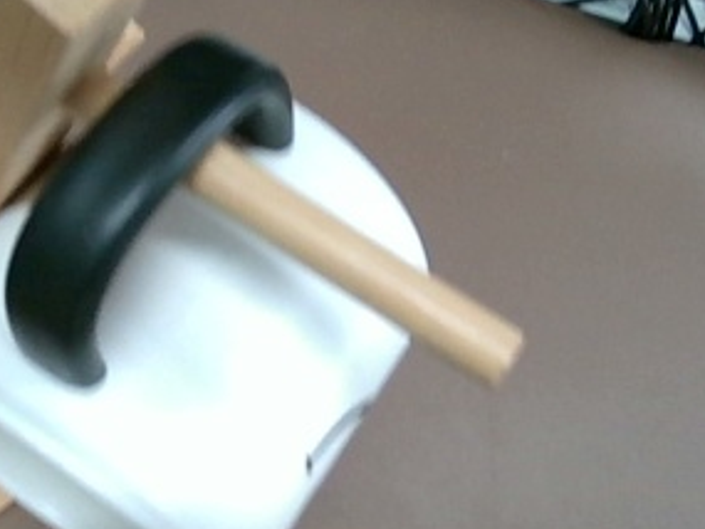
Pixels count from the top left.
(1) Between the peg at pixel 345,260 and the surface at 518,510, what's closest to the camera?
Solution: The peg at pixel 345,260
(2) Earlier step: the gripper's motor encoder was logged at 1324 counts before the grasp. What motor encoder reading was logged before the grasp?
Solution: 1324 counts
(3) Range to the surface at 335,389? [cm] A rough figure will do. Say it as you would aloud.
Solution: Nineteen centimetres
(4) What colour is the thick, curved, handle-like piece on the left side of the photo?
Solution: Black
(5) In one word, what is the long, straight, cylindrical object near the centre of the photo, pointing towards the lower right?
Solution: Dowel
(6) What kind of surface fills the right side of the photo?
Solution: A plain brown surface
